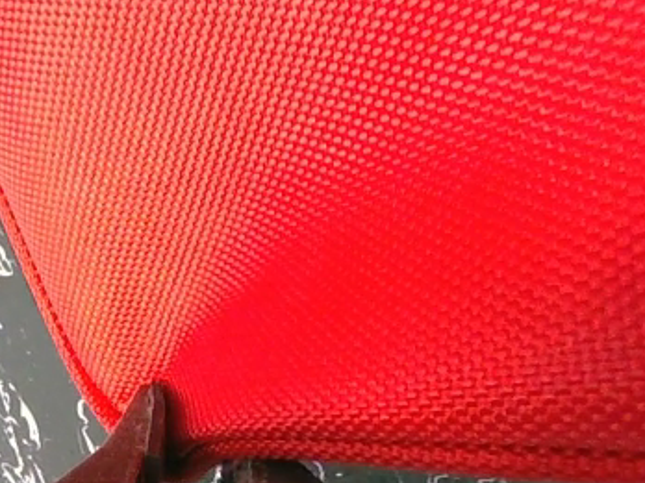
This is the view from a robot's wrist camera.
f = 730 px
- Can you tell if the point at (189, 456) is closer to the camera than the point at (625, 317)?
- no
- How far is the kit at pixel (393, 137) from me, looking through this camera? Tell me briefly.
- Its depth is about 11.4 cm.
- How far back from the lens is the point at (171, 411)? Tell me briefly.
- The point at (171, 411) sits about 12.8 cm away.
